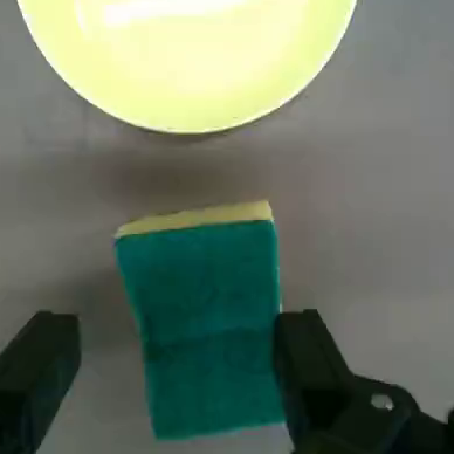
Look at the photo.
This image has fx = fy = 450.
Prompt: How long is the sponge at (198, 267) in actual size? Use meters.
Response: Around 0.101 m.

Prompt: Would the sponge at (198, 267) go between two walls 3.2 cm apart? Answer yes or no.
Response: No.

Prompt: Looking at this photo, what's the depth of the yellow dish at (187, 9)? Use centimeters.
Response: Around 19.3 cm.

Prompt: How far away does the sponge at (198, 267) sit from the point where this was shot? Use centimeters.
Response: Around 18.7 cm.

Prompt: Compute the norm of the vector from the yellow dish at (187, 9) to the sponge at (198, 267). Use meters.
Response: Around 0.109 m.

